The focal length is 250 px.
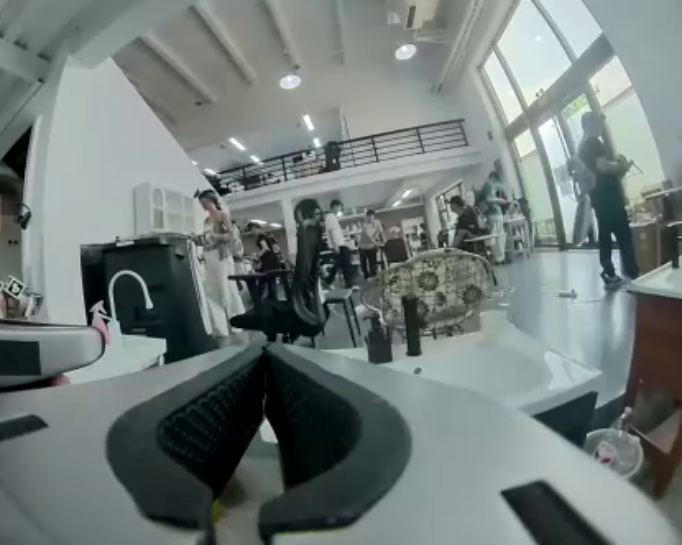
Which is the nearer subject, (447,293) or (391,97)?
(447,293)

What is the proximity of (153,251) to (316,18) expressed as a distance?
601.4cm

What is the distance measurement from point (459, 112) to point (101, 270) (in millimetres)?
7830

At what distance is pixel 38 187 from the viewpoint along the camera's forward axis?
2.077 feet

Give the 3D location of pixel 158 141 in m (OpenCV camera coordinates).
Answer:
(-2.596, -1.863, 2.597)

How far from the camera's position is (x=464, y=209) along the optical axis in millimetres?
3355

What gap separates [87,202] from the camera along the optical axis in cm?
148.0

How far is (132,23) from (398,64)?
6.858 metres

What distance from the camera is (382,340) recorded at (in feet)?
2.422

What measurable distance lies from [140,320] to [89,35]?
6.385 ft

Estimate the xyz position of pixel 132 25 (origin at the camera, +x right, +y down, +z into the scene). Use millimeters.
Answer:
(-1134, -1435, 637)

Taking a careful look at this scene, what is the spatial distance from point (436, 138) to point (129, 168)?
673.6cm

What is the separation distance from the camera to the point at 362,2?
3.394 m

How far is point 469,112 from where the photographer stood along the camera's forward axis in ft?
17.469

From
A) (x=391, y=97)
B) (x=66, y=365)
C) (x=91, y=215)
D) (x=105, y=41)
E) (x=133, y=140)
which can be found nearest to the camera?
(x=66, y=365)

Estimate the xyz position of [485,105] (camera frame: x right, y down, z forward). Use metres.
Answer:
(3.450, -3.423, 4.644)

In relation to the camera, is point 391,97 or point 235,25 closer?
point 235,25

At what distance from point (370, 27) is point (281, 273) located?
6090 mm

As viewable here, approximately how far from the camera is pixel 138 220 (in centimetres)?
221.1

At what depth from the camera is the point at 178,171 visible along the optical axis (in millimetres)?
3086

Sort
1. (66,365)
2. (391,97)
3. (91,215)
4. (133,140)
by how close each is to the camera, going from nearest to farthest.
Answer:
1. (66,365)
2. (91,215)
3. (133,140)
4. (391,97)

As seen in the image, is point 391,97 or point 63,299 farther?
point 391,97

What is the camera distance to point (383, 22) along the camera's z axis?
13.134 ft
